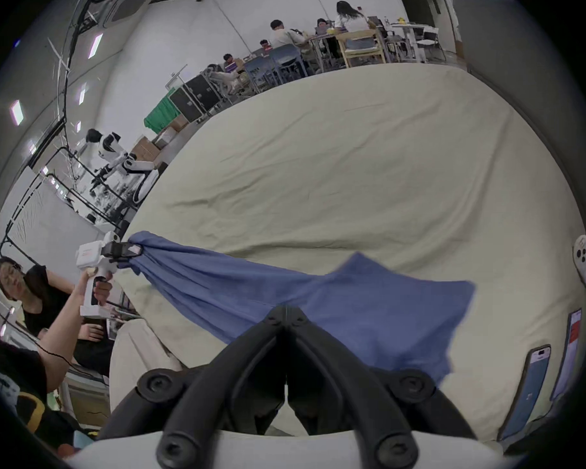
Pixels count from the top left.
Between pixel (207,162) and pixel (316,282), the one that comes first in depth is pixel (316,282).
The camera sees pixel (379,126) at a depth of 15.2 in.
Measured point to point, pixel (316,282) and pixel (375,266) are 3.7 in apart.
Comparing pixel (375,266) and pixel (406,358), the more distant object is pixel (375,266).
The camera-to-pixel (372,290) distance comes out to 7.2 in.
